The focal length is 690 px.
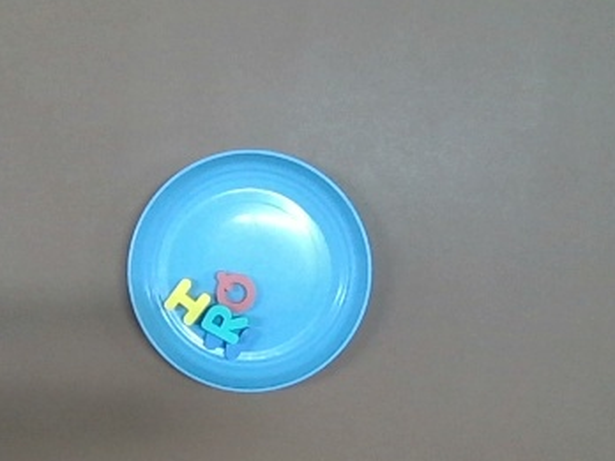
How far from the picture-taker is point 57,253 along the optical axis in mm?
562

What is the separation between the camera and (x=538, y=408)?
603 millimetres

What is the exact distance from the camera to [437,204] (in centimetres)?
59.1

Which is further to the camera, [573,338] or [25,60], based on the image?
[573,338]

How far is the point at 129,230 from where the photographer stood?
0.567 meters

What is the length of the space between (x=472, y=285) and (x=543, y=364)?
0.304 feet

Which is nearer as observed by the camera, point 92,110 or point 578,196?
point 92,110

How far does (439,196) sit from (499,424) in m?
0.203

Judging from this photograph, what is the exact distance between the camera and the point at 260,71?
575mm

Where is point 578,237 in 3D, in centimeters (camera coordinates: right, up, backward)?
(22.3, -0.8, -60.2)

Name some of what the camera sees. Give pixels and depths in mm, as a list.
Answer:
- uppercase (218, 308): 563 mm
- blue plate (308, 216): 574 mm

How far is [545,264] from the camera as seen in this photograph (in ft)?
1.969

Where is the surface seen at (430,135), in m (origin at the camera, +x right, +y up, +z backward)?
(0.098, 0.076, -0.589)

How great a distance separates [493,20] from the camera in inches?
23.29

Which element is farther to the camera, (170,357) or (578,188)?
(578,188)

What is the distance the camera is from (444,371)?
59.4cm

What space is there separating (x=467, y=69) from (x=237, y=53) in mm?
186

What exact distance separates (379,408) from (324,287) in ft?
0.387
